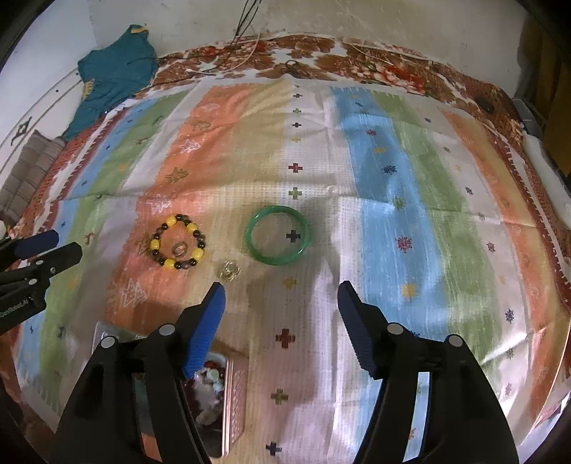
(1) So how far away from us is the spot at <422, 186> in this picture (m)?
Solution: 0.287 metres
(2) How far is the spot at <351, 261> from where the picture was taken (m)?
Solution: 0.233 metres
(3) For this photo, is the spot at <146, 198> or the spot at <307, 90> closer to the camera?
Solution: the spot at <146, 198>
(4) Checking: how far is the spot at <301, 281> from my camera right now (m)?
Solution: 0.223 metres
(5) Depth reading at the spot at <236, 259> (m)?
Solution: 0.242 metres
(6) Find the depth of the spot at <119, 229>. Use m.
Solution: 0.257 metres
